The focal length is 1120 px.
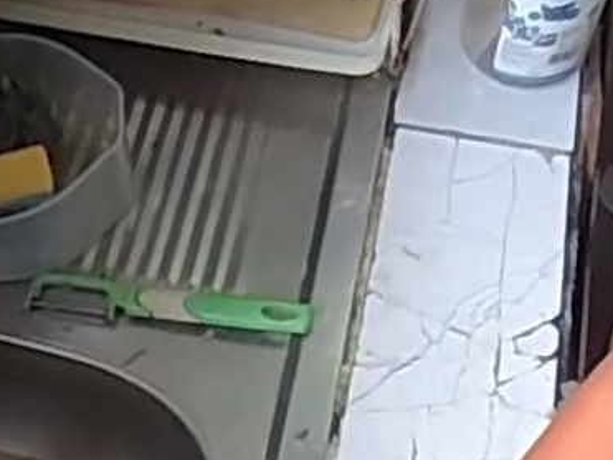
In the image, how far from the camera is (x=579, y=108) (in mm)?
762

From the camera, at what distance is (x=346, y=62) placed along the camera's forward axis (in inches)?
29.13

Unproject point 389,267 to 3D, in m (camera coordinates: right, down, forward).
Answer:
(0.051, 0.023, 0.689)

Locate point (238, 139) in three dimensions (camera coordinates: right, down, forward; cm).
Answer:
(-4.6, -6.1, 76.1)

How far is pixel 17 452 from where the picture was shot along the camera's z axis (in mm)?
735

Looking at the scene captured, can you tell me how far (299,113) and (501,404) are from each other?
0.256 metres

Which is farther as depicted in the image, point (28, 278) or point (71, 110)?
point (71, 110)

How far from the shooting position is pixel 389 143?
740 mm

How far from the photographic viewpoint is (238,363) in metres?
0.664

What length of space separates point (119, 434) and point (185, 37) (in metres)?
0.271

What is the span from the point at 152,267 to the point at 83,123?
12.6 cm

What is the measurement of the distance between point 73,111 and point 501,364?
0.334 metres

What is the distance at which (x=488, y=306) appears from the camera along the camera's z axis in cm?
67.5

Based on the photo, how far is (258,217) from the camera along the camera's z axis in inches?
28.26

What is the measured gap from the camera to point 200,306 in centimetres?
66.8

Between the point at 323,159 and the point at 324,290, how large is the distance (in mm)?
106

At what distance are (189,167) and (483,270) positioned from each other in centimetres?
20.4

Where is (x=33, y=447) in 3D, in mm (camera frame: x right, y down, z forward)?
(-177, 141, 721)

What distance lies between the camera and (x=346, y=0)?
78.2 centimetres

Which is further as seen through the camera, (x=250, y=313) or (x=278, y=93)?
(x=278, y=93)
